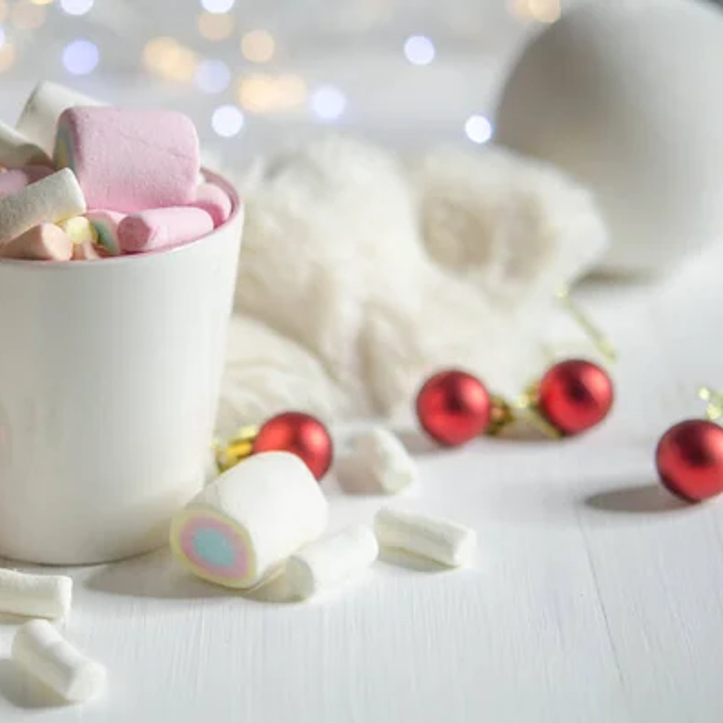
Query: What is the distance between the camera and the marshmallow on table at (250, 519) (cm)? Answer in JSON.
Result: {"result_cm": 51.6}
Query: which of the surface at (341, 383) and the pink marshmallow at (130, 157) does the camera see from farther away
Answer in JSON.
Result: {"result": "surface at (341, 383)"}
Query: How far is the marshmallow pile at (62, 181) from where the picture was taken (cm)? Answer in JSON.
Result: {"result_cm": 49.9}
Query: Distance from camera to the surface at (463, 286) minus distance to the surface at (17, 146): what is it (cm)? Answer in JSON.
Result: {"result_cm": 13.9}
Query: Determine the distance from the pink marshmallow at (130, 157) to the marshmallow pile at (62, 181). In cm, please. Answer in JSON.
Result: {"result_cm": 2.4}
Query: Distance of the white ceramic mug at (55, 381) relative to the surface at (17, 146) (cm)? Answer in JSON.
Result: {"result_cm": 6.5}
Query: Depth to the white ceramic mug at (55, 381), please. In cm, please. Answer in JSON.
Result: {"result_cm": 51.0}
